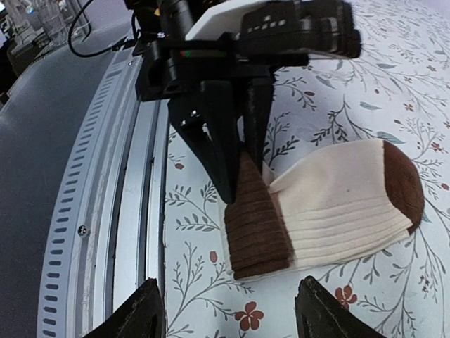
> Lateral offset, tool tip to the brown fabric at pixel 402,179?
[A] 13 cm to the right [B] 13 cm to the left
[A] 13 cm to the right
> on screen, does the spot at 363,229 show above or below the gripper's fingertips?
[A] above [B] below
[A] above
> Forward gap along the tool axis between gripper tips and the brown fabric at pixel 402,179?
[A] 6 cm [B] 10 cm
[A] 6 cm
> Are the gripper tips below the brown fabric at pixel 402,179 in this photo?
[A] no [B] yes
[B] yes
